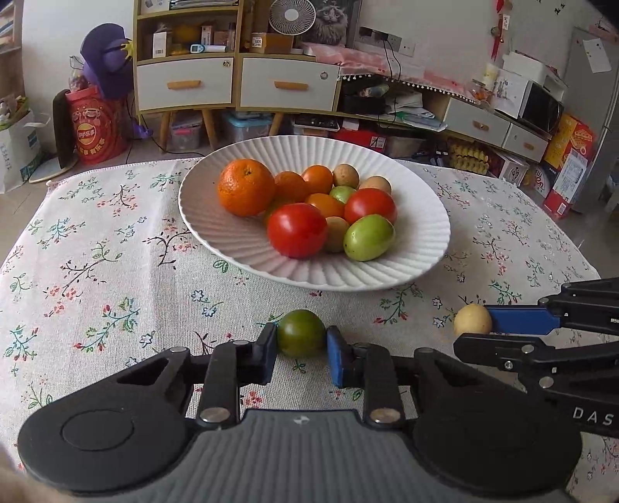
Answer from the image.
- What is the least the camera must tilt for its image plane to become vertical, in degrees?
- approximately 42 degrees
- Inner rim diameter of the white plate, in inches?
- approximately 7.6 in
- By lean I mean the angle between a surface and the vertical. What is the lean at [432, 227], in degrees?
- approximately 58 degrees
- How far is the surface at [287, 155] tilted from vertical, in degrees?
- approximately 63 degrees
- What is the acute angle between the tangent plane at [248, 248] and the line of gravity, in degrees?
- approximately 62 degrees
